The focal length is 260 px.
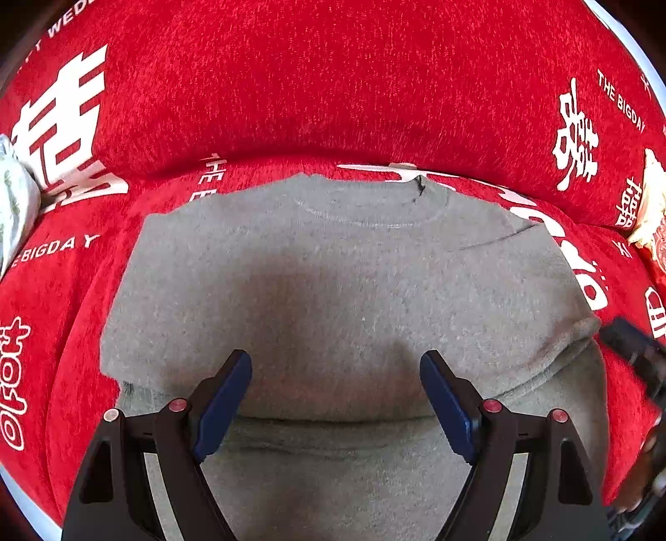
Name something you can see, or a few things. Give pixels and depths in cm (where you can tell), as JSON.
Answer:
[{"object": "pale patterned cloth", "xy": [13, 200]}, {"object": "red sofa cover", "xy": [333, 96], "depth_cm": 21.5}, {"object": "grey sweatshirt", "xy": [341, 291], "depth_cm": 17.5}]

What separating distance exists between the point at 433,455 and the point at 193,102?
0.369 meters

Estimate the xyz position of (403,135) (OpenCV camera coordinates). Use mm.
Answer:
(80, -174, 256)

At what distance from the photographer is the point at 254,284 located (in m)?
0.171

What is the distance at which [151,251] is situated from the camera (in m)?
0.170

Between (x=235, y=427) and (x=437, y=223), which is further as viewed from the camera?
(x=437, y=223)

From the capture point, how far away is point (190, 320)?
147 mm

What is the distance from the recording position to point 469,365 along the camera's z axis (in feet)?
0.484

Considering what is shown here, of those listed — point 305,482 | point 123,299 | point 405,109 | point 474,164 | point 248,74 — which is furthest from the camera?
point 474,164

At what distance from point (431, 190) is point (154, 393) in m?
0.310

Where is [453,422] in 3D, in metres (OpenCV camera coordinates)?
(0.041, 0.048, 0.073)

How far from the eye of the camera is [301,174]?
0.849 feet

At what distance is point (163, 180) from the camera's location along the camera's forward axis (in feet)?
0.961

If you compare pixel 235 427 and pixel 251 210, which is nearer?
pixel 235 427

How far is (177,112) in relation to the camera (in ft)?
0.646

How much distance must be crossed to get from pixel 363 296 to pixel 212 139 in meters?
0.247

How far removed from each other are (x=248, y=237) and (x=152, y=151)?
0.213 meters

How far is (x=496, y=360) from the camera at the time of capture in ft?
0.489
